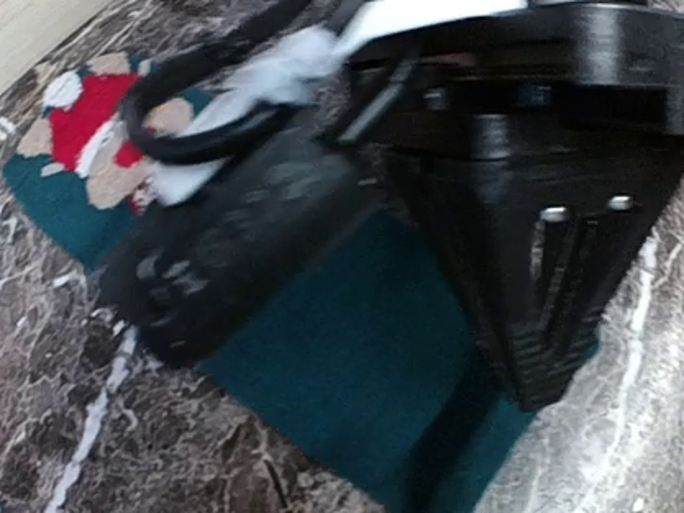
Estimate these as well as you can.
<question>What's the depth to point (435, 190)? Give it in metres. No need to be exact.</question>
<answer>I'd estimate 0.12 metres.</answer>
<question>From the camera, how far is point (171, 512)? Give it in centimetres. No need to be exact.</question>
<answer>About 17 centimetres.</answer>
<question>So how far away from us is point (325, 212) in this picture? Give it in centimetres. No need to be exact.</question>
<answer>Looks like 10 centimetres.</answer>
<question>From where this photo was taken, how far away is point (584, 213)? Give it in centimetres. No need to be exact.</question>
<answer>Close to 12 centimetres.</answer>
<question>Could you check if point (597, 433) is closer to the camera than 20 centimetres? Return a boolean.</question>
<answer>True</answer>
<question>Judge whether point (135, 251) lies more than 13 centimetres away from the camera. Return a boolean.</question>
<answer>False</answer>
